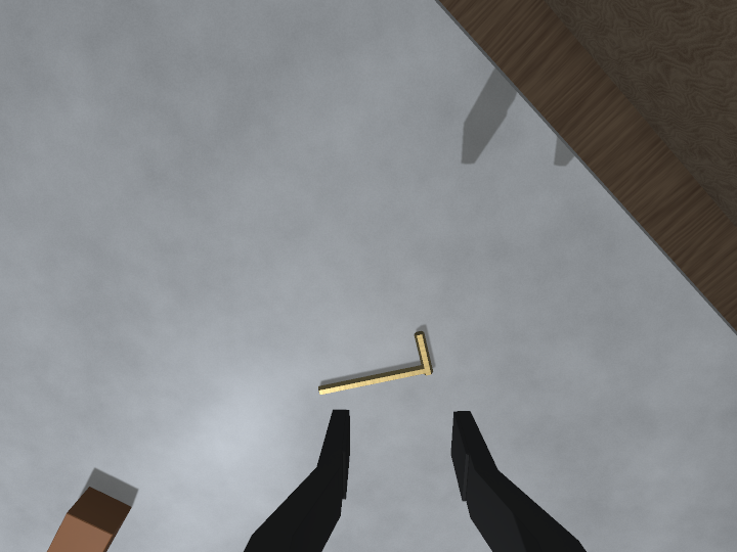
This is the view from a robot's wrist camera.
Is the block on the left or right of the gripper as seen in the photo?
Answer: left
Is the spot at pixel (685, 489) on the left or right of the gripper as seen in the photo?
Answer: right
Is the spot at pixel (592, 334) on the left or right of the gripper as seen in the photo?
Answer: right
